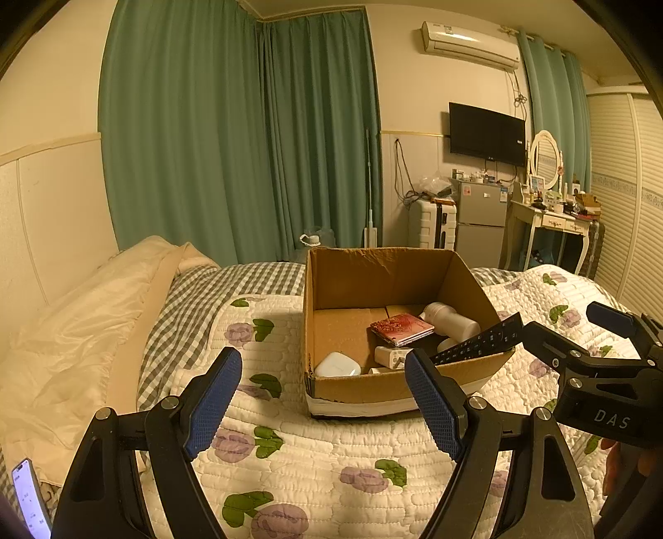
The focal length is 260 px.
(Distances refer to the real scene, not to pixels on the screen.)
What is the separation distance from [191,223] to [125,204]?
17.01 inches

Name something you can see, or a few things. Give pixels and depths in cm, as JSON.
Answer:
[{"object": "white earbud case", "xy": [337, 365], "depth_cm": 28.8}]

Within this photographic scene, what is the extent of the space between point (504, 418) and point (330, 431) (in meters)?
0.21

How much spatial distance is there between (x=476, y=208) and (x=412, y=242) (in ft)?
1.85

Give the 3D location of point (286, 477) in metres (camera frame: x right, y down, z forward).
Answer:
(-0.031, 0.170, 0.174)

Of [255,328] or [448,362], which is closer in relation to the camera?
[448,362]

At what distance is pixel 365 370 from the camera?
0.994 ft

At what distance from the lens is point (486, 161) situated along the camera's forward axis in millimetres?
1566

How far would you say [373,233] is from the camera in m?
2.10

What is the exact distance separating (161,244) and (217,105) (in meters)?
1.05

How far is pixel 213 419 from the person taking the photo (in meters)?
0.08

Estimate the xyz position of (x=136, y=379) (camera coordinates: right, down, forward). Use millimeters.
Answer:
(-261, 135, 271)

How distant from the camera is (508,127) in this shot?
1334mm

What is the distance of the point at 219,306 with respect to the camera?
1.331ft

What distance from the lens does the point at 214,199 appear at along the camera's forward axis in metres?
1.24

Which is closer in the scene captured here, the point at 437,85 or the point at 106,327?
the point at 106,327

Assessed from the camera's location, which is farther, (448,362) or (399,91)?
(399,91)

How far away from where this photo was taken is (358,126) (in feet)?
5.79
